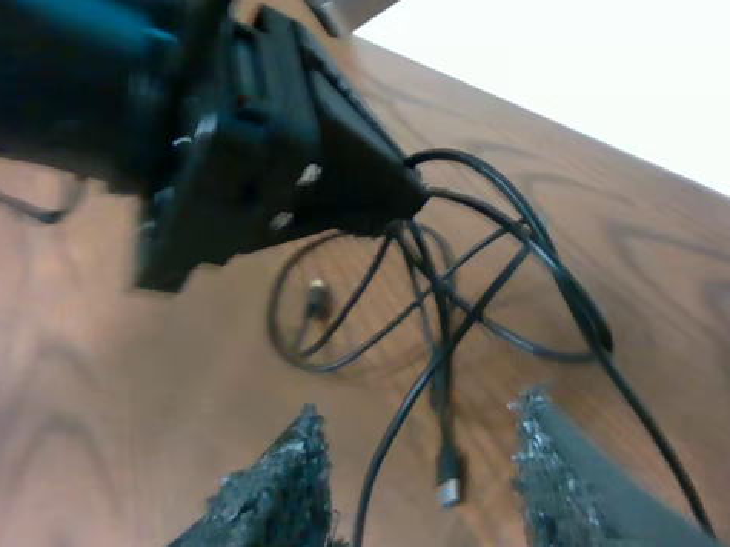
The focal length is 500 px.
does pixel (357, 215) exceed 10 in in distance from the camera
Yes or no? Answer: No.
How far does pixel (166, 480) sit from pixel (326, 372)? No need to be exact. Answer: 5 in.
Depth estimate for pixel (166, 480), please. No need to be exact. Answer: 13 in.
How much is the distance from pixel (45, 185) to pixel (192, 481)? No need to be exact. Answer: 22 in.
